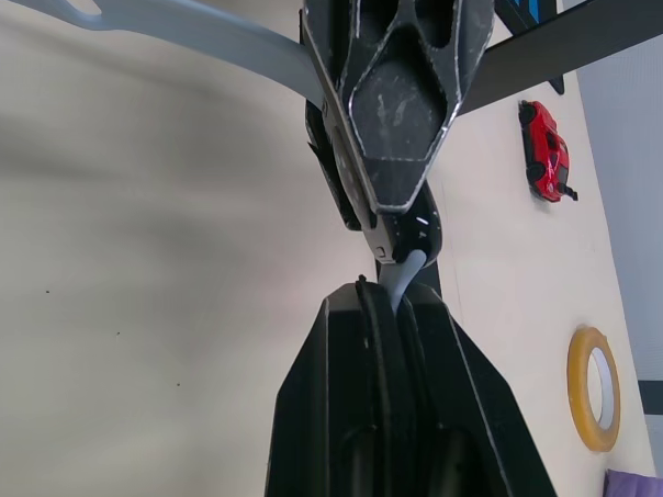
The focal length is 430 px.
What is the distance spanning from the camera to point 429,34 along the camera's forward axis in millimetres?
65

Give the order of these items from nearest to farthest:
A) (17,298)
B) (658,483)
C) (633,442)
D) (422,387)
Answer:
(422,387) < (17,298) < (658,483) < (633,442)

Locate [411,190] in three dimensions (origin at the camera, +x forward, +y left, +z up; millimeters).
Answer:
(67, -12, 9)

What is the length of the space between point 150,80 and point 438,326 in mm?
140

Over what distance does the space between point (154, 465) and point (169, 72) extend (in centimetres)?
13.8

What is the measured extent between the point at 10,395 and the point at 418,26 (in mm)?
132

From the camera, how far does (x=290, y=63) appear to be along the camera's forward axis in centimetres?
7.0

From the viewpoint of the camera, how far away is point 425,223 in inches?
2.86

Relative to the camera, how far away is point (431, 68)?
0.07 meters

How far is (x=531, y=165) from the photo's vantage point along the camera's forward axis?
40.4 cm

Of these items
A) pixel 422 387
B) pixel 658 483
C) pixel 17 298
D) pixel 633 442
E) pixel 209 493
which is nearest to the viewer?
pixel 422 387

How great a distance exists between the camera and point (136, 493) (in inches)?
5.06

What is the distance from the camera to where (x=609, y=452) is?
42.6cm

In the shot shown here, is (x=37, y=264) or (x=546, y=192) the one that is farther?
(x=546, y=192)

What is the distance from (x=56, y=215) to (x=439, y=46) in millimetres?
118

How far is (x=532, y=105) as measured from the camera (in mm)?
417

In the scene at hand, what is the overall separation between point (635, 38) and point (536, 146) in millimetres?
252

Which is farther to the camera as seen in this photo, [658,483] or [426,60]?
[658,483]

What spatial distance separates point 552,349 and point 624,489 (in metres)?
0.16

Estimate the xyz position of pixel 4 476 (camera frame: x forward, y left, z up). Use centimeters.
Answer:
(10.9, 8.4, -5.9)

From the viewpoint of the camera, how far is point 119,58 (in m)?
0.15

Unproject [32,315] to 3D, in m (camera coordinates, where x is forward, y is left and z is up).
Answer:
(0.119, 0.084, -0.019)
